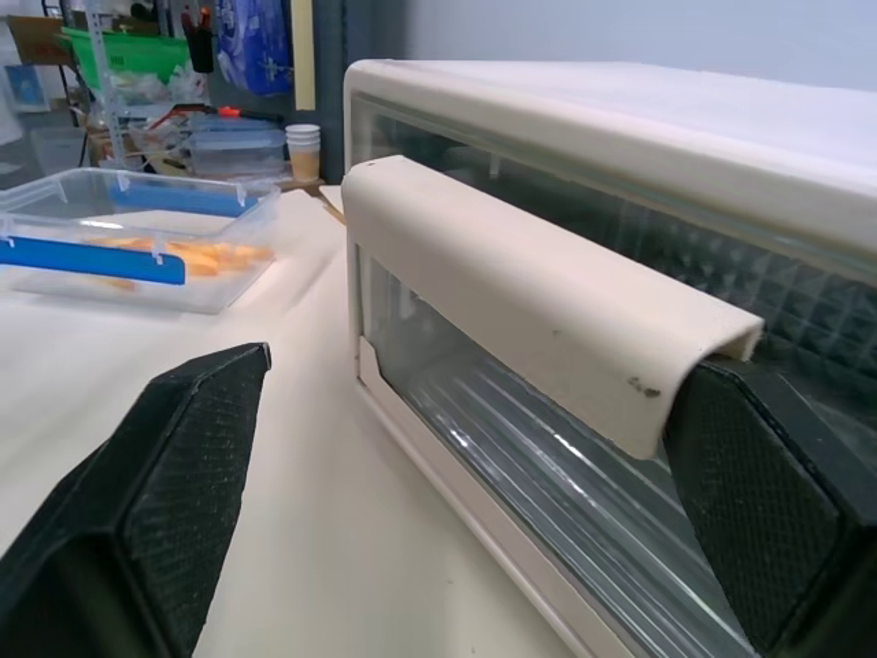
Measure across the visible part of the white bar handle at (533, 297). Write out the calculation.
Physical size ≈ 3.4 cm
Endpoints: (504, 364), (564, 230)
Size in the image = √((564 - 504)² + (364 - 230)²) = 147 px
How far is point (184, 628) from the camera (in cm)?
6.7
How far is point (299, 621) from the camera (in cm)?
21.2
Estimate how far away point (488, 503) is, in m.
0.22
